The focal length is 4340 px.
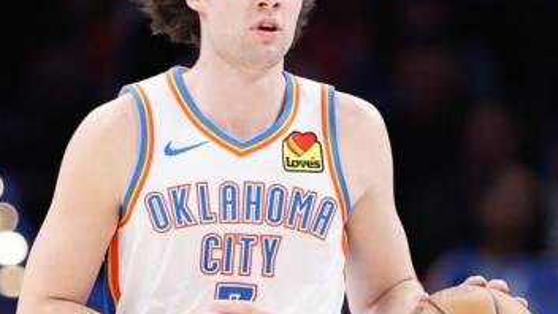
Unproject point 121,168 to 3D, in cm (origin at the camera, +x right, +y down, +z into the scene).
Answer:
(-32, 2, 891)

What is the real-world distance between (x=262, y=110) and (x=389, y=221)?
0.42m

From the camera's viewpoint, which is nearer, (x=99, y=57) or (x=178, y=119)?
(x=178, y=119)

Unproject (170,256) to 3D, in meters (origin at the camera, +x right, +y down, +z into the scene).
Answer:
(-0.22, 0.20, 8.91)

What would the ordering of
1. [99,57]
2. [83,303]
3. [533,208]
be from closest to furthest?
[83,303]
[533,208]
[99,57]

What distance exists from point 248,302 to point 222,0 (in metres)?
0.68

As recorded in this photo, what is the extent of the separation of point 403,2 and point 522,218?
3.46 m

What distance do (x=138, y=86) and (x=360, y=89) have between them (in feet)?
40.4

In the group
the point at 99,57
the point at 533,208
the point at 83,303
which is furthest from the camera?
the point at 99,57

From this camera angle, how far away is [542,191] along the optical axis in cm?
2086

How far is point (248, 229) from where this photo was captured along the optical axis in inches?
350

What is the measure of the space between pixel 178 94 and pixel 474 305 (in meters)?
0.79

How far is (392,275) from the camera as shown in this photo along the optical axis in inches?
373

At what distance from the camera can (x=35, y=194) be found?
23.7 m

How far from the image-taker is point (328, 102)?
9.34 m

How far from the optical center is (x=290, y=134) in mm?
9133

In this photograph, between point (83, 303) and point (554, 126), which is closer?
point (83, 303)

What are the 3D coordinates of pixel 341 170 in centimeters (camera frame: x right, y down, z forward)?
(13, 3, 916)

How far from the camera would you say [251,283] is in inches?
350

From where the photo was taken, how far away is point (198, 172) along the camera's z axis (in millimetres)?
8945

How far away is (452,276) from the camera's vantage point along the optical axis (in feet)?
62.1

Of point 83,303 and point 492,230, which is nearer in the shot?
point 83,303

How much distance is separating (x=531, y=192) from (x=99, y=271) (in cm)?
1033
